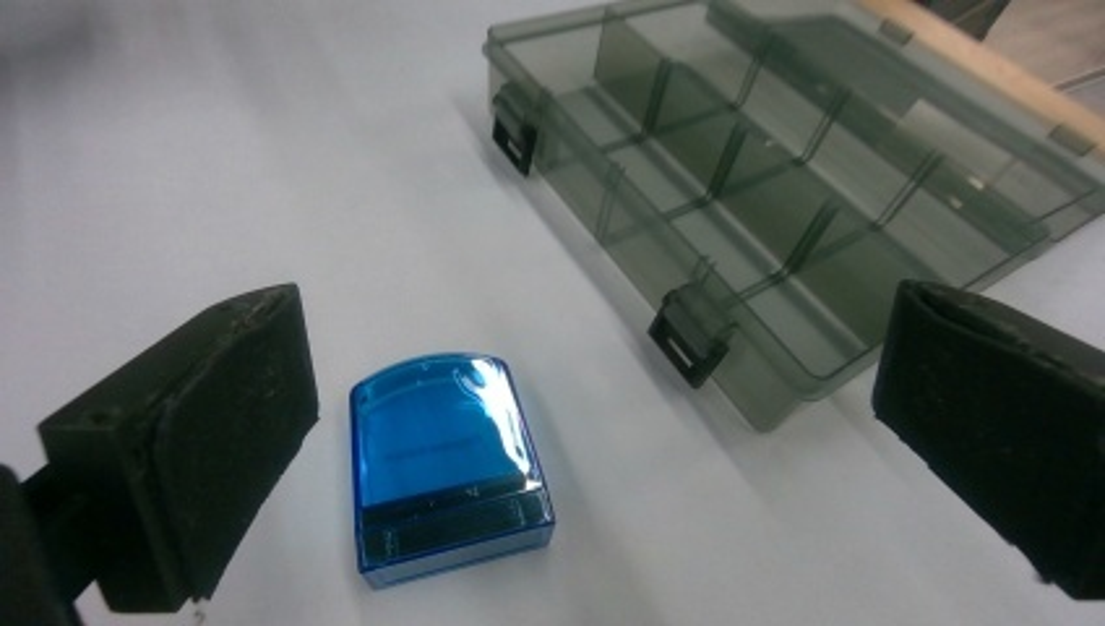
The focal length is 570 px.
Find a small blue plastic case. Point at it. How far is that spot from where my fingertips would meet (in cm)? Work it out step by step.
Where the fingertips would meet: pixel (596, 345), depth ≈ 11.2 cm
Small blue plastic case: pixel (449, 494), depth ≈ 15.0 cm
Forward = object depth − fingertip depth = 15.0 − 11.2 = 3.8 cm
Right of the fingertips ≈ -3.6 cm
Down from the fingertips ≈ 4.1 cm
Distance = √(forward² + right² + down²) = √(3.8² + (-3.6)² + 4.1²) = 6.6 cm
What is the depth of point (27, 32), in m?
0.282
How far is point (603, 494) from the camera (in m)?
0.171
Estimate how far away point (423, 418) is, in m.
0.162
